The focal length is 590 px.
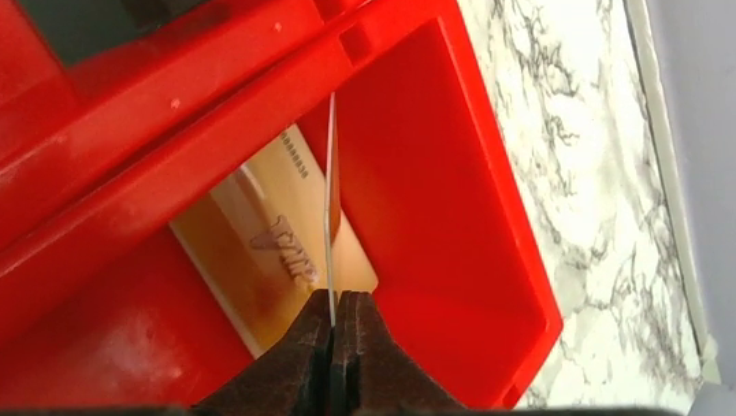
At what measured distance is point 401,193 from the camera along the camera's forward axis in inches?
7.46

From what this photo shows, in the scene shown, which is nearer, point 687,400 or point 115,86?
point 115,86

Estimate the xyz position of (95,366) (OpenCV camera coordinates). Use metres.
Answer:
(-0.077, 0.045, 0.166)

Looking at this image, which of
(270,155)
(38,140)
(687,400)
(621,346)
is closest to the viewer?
(38,140)

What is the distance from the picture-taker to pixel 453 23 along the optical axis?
0.14 meters

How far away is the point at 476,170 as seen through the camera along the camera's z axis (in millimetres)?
160

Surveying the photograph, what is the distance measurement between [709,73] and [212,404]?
410 mm

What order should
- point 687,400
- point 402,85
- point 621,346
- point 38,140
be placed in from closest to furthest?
1. point 38,140
2. point 402,85
3. point 621,346
4. point 687,400

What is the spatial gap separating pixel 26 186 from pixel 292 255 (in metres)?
0.12

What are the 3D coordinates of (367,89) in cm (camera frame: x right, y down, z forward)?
(0.0, -3.3, 16.9)

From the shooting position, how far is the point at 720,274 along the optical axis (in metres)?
0.47

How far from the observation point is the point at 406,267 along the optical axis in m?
0.21

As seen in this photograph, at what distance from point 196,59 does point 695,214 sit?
0.45 metres

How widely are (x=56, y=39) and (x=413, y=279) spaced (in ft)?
0.44

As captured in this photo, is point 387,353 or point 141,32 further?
point 141,32

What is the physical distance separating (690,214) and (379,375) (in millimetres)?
441

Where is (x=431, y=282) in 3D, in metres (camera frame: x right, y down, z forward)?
(0.023, 0.026, 0.209)

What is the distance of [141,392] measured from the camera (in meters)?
0.18

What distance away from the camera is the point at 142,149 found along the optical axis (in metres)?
0.10

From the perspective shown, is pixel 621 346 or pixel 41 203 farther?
pixel 621 346

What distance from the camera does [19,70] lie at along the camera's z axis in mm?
151

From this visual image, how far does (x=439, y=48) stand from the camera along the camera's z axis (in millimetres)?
142

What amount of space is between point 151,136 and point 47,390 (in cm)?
10.0
